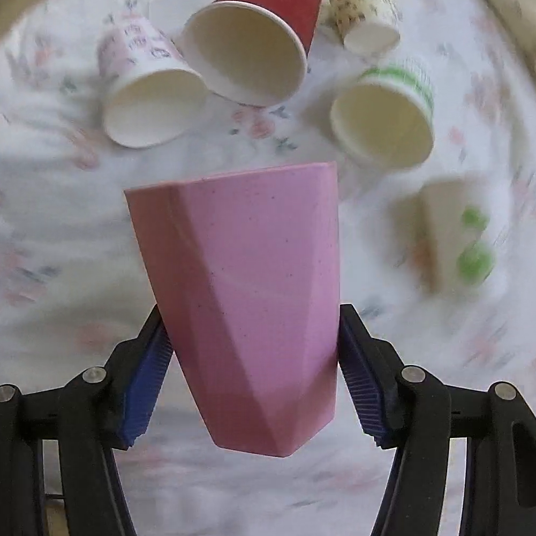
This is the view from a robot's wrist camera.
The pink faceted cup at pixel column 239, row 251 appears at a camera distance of 7.4 centimetres.
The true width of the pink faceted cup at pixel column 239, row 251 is 4.9 centimetres.
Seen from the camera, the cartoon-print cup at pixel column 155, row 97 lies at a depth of 18.9 centimetres.
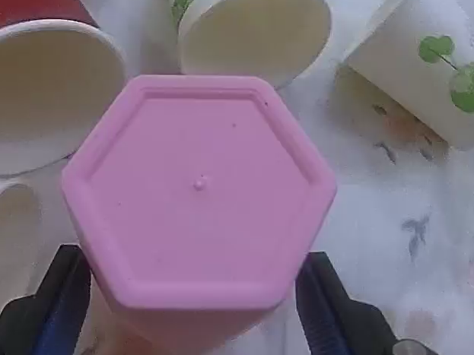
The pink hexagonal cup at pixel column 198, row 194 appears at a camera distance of 8.4 centimetres.
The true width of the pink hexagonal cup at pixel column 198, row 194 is 4.7 centimetres.
